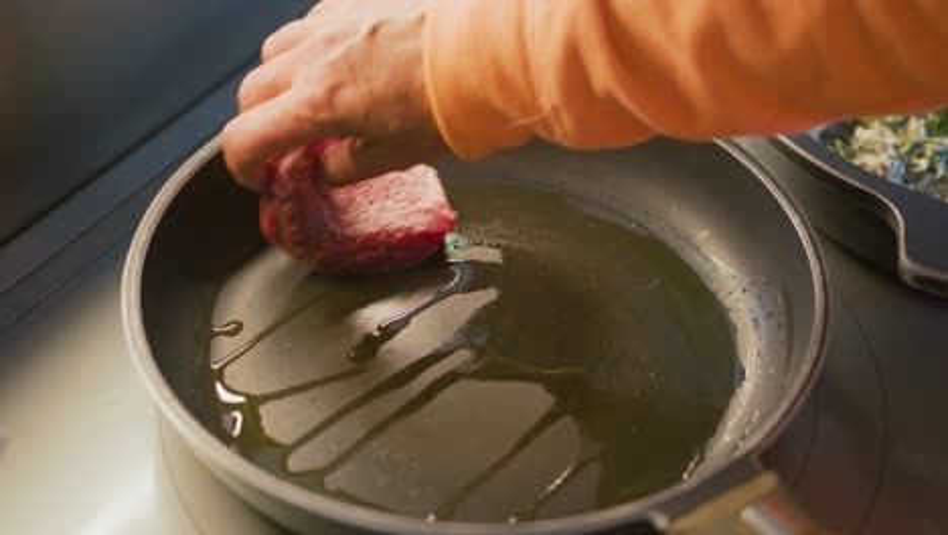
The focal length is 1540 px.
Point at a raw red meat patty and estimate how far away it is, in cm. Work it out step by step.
Position in the image: (353, 215)
Opposite edges: (260, 203), (450, 227)
Span in the image = √((450 − 260)² + (227 − 203)²) = 192 px
True span ≈ 8.0 cm
Distance from the camera = focal length × true span ÷ span in the image = 1540 × 8.0 ÷ 192 = 64.2 cm
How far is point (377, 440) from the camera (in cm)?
57.8
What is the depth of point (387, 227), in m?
0.644
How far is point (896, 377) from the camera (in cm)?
61.5
